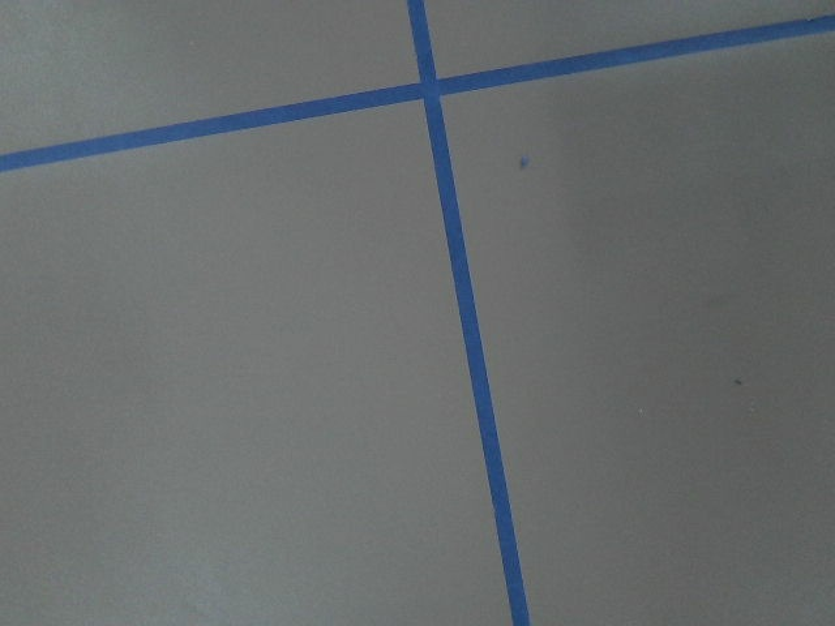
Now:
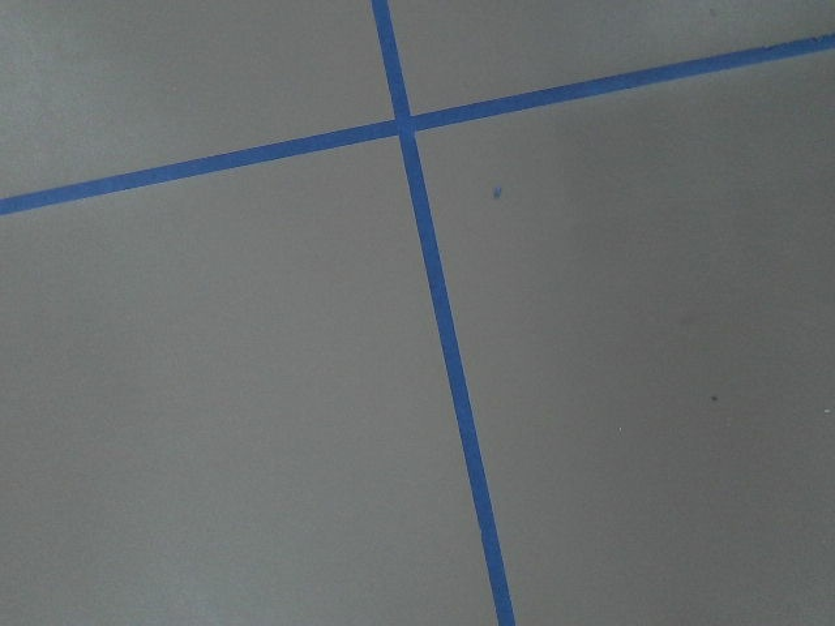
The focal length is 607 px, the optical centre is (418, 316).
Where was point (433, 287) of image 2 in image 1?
[454, 259]
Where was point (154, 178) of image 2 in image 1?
[168, 136]
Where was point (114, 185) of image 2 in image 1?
[126, 143]
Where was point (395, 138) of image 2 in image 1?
[420, 102]
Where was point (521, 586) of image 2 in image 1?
[533, 566]
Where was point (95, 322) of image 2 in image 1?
[105, 284]
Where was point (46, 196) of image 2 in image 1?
[55, 151]
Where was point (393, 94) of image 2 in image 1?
[419, 56]
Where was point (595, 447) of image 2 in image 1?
[614, 429]
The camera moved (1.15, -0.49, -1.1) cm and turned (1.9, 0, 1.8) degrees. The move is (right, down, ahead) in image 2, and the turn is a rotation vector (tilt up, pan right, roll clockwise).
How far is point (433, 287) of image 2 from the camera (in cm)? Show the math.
In image 1: (454, 259)
Lens distortion: small
Corrected for the turn = (454, 259) rotated by (-1.9, 0, -1.8) degrees = (452, 278)
Parallax in x = 452 − 433 = 19 px
Pixels from centre = 452 − 418 = 34 px
Depth = (focal length × move right − pixels from centre × move ahead) / parallax = (607 × 1.15 − 34 × (-1.1)) / 19 = (698.05 − (-37.4)) / 19 = 735.45 / 19 = 38.7 cm
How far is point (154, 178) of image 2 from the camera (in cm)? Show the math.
In image 1: (168, 136)
Lens distortion: small
Corrected for the turn = (168, 136) rotated by (-1.9, 0, -1.8) degrees = (165, 166)
Parallax in y = 166 − 178 = -12 px
Pixels from centre = 166 − 316 = -150 px
Depth = (focal length × move down − pixels from centre × move ahead) / parallax = (607 × (-0.49) − (-150) × (-1.1)) / (-12) = (-297.43 − 165) / (-12) = -462.43 / (-12) = 38.5 cm
